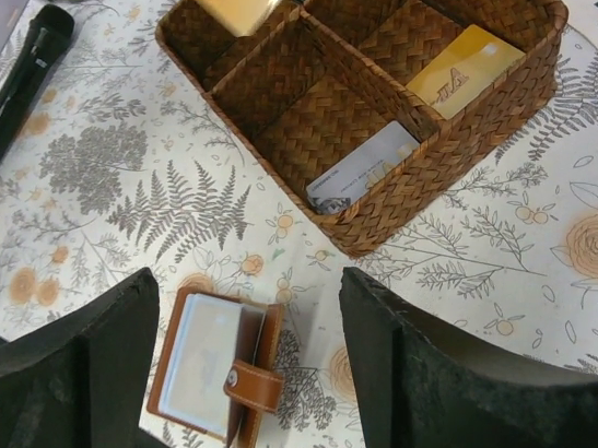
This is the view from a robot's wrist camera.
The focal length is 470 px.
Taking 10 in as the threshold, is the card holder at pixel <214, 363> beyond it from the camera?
Yep

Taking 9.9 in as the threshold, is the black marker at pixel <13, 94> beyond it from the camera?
Yep

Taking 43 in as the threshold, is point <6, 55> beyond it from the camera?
Nope

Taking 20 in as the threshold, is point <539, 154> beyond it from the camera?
Nope

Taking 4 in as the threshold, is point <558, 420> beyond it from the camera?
Nope

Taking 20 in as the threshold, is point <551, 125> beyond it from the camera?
Nope

